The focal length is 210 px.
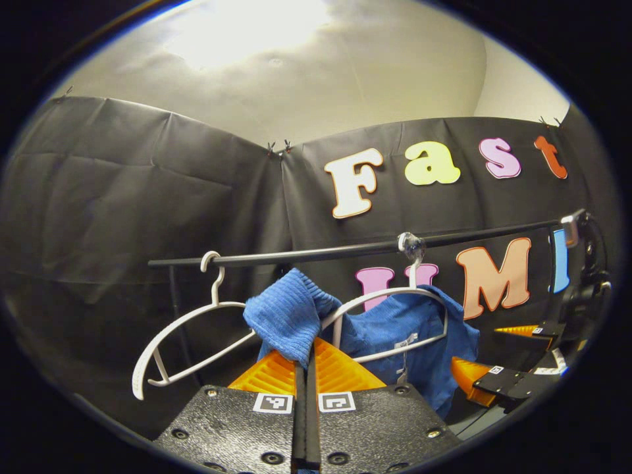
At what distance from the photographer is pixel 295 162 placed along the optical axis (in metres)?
1.02

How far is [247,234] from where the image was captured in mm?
759

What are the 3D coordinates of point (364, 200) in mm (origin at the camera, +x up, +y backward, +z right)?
(165, -812, 194)

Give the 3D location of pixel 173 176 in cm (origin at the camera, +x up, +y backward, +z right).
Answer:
(22.0, -53.2, -44.9)

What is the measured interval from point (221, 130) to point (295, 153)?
0.42 m

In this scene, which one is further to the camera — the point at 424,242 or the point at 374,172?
the point at 374,172

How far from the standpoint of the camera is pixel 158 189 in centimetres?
47.9

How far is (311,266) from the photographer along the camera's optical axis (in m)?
0.87

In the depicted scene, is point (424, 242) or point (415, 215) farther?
point (415, 215)

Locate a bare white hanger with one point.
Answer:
[184, 338]

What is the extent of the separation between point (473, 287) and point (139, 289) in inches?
38.07

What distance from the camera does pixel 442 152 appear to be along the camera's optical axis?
0.69 metres

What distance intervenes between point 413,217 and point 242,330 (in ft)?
2.53

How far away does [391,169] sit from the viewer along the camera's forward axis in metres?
0.78

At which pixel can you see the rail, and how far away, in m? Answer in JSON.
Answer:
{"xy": [312, 253], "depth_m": 0.275}

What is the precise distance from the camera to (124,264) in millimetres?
349

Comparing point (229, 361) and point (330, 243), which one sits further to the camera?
point (330, 243)

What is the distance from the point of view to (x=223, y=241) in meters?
0.66

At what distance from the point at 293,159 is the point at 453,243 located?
94.0 centimetres
